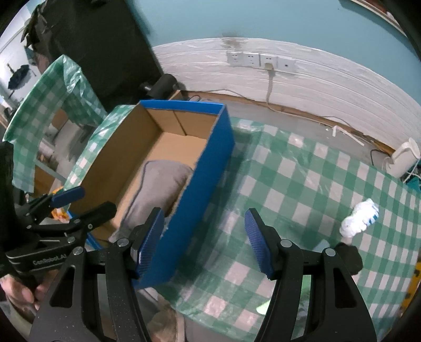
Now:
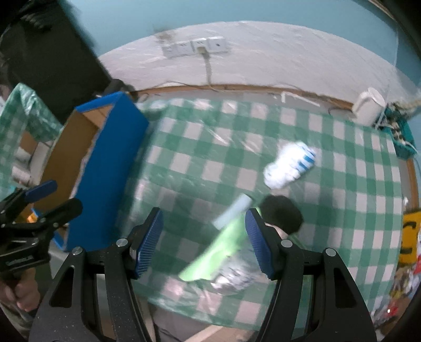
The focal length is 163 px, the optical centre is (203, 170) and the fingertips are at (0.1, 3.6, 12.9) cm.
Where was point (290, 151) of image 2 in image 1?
[364, 208]
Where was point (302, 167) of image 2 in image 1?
[370, 223]
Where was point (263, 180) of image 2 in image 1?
[339, 228]
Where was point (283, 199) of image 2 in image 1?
[350, 246]
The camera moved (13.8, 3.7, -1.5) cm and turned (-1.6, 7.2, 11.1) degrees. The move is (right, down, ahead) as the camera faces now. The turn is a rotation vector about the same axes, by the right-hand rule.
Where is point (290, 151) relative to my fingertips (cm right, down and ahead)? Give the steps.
In image 1: (364, 208)
Lens distortion: too large to triangulate
Depth by eye ≈ 22.1 cm
Right of the camera ≈ 13.1 cm
Down from the camera ≈ -2.8 cm
From the fingertips = (right, down, depth) - fingertips = (13.1, -2.8, 22.1) - (0.1, 3.6, 12.9) = (13.0, -6.4, 9.2) cm
Between the fingers? no
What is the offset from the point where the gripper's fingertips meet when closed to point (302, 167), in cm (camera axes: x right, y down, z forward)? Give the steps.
In image 1: (370, 223)
Lens distortion: too large to triangulate
Depth by eye ≈ 21.1 cm
Right of the camera ≈ 14.8 cm
Down from the camera ≈ -0.5 cm
From the fingertips = (right, down, depth) - fingertips = (14.8, -0.5, 21.1) - (0.1, 3.6, 12.9) = (14.7, -4.1, 8.2) cm
Between the fingers? no
